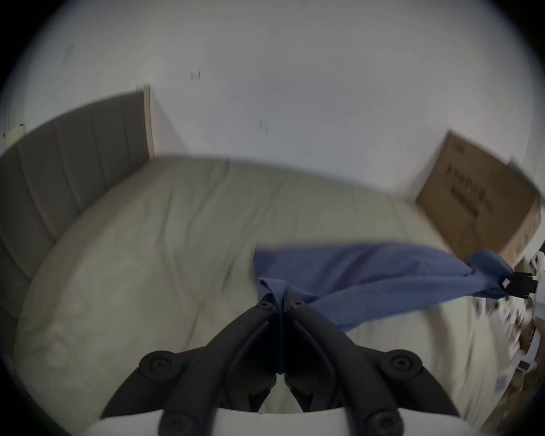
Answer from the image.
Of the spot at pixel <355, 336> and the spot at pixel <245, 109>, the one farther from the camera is the spot at pixel <245, 109>.
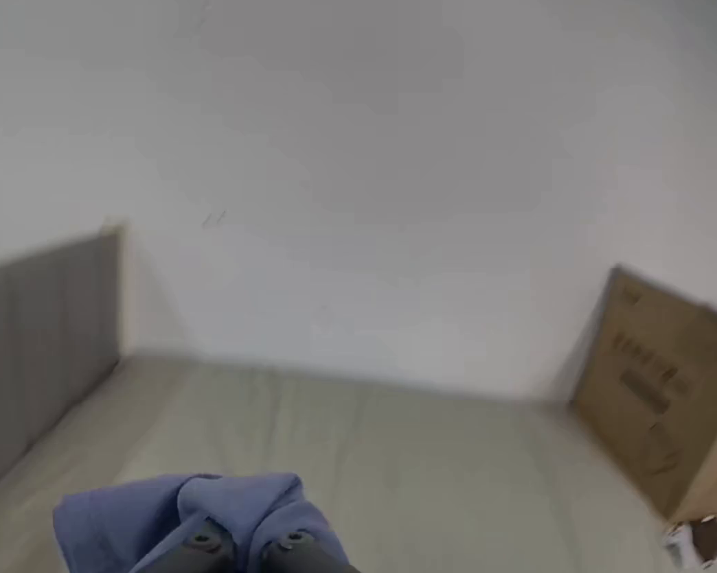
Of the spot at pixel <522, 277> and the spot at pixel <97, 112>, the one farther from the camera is the spot at pixel <522, 277>.
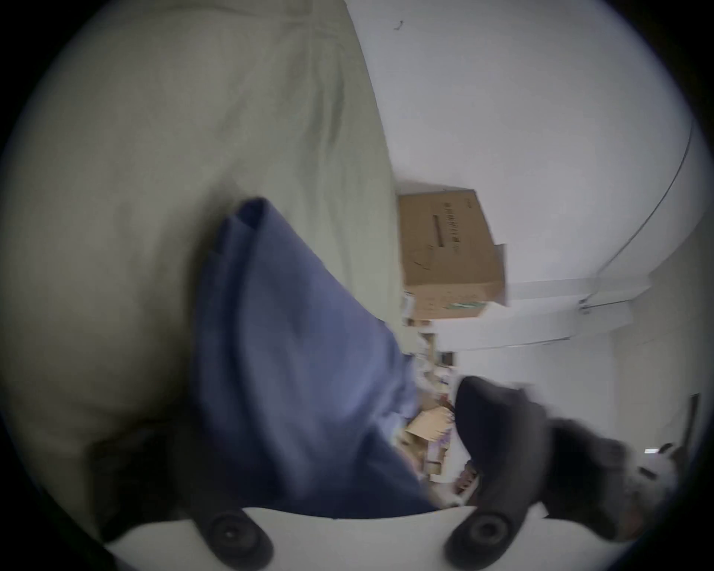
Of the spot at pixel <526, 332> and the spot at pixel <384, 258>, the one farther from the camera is the spot at pixel <526, 332>.
